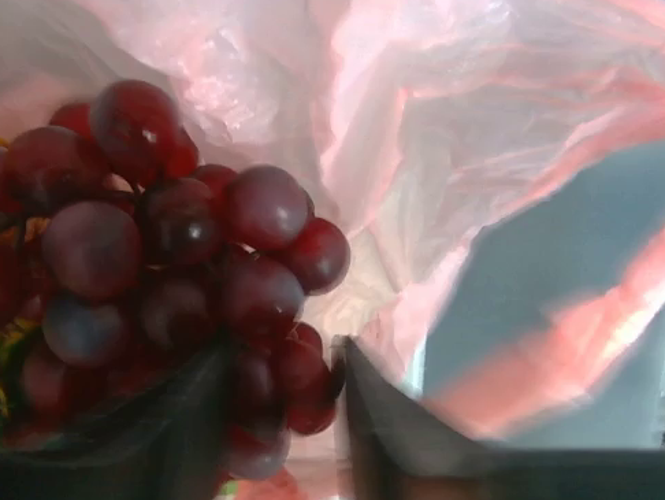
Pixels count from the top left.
- What distance is the purple grapes @ (145, 251) from the camera at (millimetres)? Spell it out.
- one hundred thirty-nine millimetres
- For the point at (385, 441) and the point at (632, 495), whose distance to the camera is larger?
- the point at (385, 441)
- Does the point at (527, 307) lie farther from the camera than the point at (275, 191)? Reply YES or NO.
- YES
- Tell me the distance from the viewpoint to the point at (249, 452). Use millimetres. Spell it out.
- one hundred thirty-four millimetres
- Does the point at (631, 189) sit beyond the 1000 millimetres mark from the camera? Reply YES or NO.
- NO
- Depth to the point at (424, 450), please. Use millimetres. Spell it out.
- seventy-three millimetres
